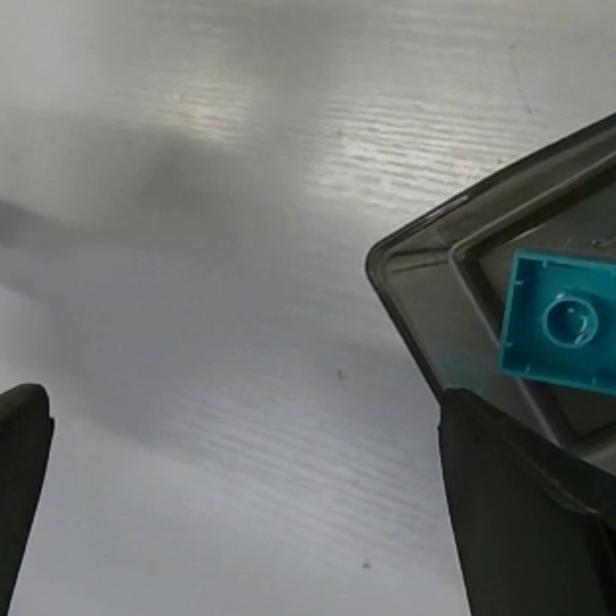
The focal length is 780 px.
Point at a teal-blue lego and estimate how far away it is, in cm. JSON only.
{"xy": [575, 309], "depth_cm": 19.3}
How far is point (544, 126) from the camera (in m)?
0.21
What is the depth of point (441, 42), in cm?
21.9
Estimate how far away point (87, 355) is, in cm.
28.4
